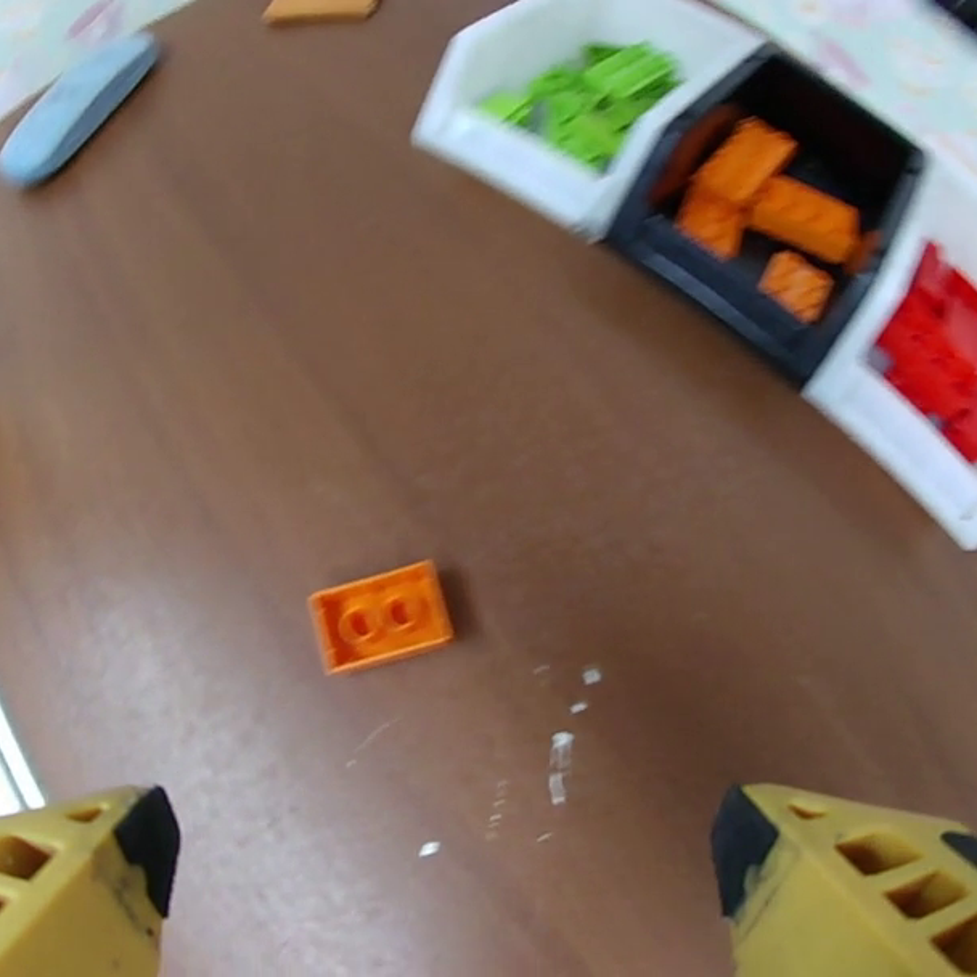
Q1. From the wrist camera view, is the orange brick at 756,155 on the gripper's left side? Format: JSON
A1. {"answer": false}

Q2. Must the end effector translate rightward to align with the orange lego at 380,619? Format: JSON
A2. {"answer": false}

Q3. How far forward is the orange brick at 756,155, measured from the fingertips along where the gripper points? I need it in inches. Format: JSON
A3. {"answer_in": 12.1}

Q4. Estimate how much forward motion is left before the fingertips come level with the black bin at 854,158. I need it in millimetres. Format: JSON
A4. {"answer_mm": 308}

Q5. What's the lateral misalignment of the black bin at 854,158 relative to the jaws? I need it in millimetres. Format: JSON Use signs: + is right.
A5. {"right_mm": 233}

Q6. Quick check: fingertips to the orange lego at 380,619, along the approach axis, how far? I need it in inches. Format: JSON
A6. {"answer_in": 5.9}

